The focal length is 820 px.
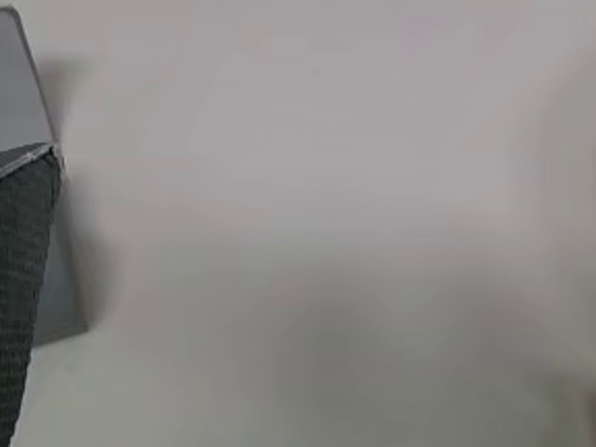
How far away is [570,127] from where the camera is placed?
269 mm

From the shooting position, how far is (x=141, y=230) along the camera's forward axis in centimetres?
25.1

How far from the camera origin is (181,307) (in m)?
0.23

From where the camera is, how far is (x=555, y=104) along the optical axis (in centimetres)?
27.7

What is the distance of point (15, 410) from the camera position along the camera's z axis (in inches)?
3.40

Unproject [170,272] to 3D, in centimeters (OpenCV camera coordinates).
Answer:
(-3.7, 1.4, 24.0)

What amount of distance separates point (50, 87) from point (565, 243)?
18.7 centimetres

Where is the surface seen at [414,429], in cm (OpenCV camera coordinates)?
(2.8, 4.9, 20.4)

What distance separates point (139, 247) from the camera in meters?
0.25

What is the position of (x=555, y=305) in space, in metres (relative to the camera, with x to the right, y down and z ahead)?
(0.068, 0.021, 0.224)

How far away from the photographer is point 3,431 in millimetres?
83

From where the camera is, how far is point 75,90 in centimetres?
29.6

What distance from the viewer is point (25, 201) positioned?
89mm
